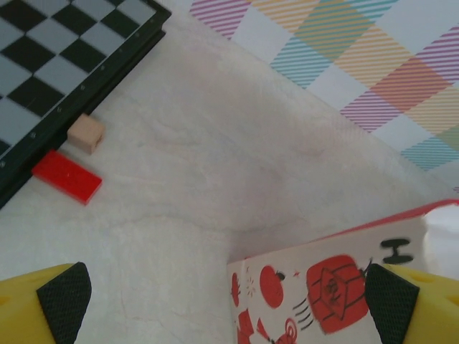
(1) If the wooden cube at column 87, row 132 swapped spots with whatever lies at the centre of the frame, would the wooden cube at column 87, row 132 head left or right?
Solution: right
(2) Would the wooden cube at column 87, row 132 sit on the left once the photo is rotated through 180 degrees?
Solution: no
